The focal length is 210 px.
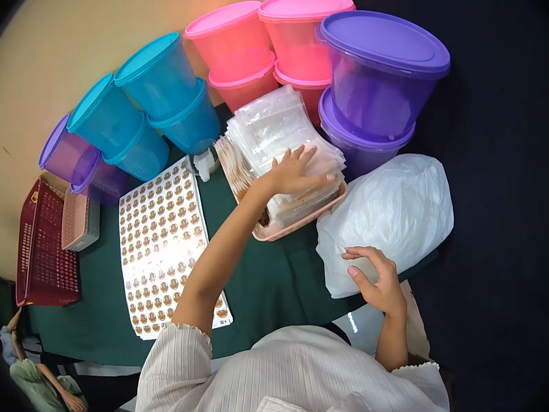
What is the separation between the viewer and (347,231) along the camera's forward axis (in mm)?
357

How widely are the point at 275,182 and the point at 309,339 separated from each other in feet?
0.864

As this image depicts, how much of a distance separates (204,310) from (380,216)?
1.010 feet

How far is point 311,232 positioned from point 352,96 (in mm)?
308

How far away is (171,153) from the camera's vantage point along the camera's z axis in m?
0.667

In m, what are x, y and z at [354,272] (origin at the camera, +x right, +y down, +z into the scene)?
(0.109, 0.092, 0.264)

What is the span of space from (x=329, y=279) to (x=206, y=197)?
0.394m

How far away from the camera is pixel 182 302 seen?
0.821 feet

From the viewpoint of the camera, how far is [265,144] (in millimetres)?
438

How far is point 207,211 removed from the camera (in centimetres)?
56.0

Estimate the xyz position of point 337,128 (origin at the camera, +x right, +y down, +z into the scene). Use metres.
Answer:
(0.118, -0.145, 0.363)

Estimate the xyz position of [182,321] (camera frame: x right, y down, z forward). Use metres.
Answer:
(-0.119, 0.150, 0.224)

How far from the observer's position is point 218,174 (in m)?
0.592

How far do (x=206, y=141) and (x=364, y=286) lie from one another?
1.915 feet

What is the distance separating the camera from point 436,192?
1.072ft

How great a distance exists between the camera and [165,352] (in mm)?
175

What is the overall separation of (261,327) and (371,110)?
1.668ft

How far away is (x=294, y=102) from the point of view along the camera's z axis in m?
0.411
